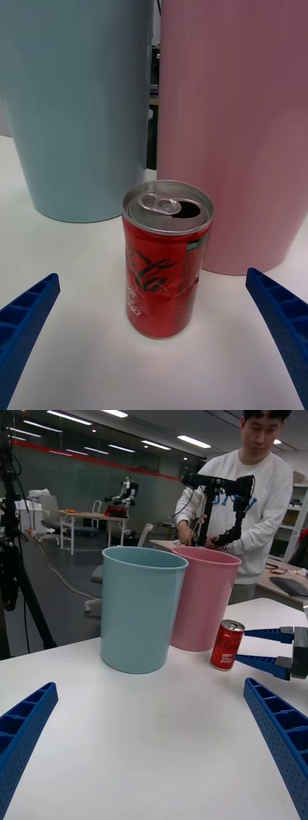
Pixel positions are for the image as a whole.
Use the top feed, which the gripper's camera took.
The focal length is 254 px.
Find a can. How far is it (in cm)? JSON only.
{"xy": [167, 256], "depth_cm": 13.1}
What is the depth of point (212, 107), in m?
0.16
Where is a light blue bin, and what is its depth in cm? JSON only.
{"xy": [76, 108], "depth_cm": 21.4}
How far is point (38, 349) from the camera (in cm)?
17.1
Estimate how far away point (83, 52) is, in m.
0.19
